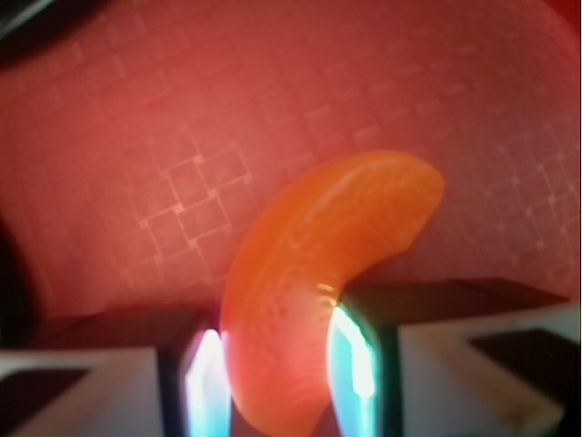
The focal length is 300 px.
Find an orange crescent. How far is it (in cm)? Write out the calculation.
Location: (313, 290)
Edges: (238, 409), (379, 152)
Apparent size = √((379 - 238)² + (409 - 152)²) = 293 px
True size ≈ 6.2 cm
Distance from the camera = focal length × true size / apparent size = 300 × 6.2 / 293 = 6.3 cm
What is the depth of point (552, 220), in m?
0.07
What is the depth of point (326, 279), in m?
0.06
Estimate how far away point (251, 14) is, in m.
0.07
